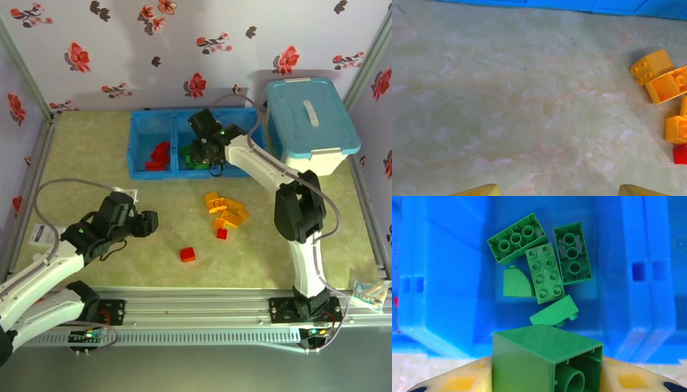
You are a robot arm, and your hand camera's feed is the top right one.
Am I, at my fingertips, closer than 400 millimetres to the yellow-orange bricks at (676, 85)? Yes.
